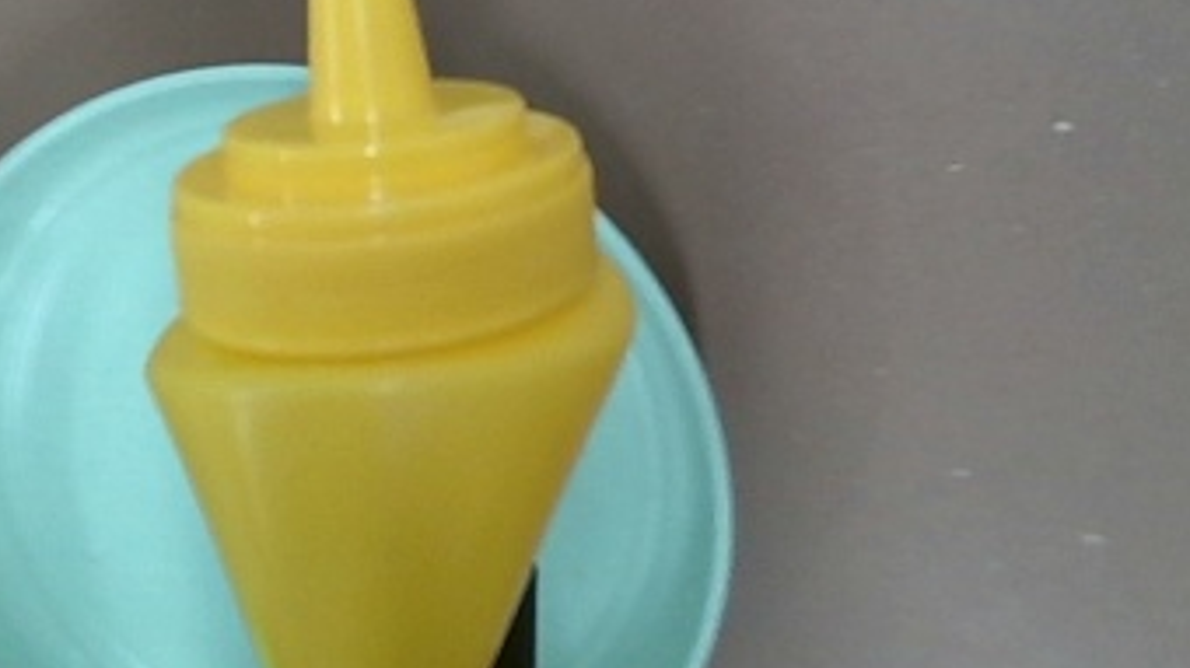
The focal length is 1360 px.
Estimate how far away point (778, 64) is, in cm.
29.6
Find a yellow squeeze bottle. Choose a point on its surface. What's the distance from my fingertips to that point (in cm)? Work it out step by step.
Where the fingertips would meet: at (451, 641), depth ≈ 16.4 cm
Yellow squeeze bottle: at (386, 354), depth ≈ 10.8 cm
Ahead = object depth - fingertip depth = 10.8 - 16.4 = -5.6 cm
Right of the fingertips ≈ -0.2 cm
Down from the fingertips ≈ -4.3 cm
Distance = √(ahead² + right² + down²) = √((-5.6)² + (-0.2)² + (-4.3)²) = 7.1 cm
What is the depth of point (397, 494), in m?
0.108
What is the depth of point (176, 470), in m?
0.330
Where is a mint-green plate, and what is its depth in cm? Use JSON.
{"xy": [61, 561], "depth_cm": 33.7}
